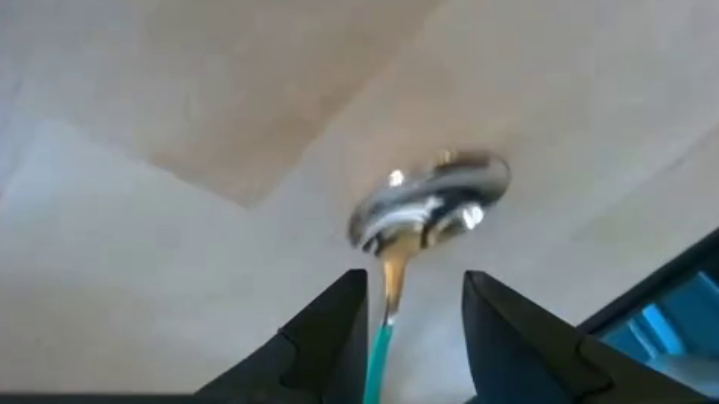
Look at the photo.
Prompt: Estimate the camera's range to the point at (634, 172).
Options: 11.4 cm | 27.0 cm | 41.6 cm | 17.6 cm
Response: 17.6 cm

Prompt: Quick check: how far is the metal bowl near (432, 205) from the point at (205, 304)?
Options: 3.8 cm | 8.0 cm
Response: 8.0 cm

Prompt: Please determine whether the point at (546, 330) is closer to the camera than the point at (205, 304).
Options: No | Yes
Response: Yes

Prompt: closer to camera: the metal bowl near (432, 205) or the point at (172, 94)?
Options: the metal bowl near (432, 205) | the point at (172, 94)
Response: the point at (172, 94)

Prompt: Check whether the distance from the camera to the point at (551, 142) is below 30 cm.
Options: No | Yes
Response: Yes

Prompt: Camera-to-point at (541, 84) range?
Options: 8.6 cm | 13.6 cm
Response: 13.6 cm

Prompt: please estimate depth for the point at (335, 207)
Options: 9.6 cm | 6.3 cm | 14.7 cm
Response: 14.7 cm

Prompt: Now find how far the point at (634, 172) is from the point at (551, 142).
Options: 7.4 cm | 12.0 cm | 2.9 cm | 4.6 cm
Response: 4.6 cm

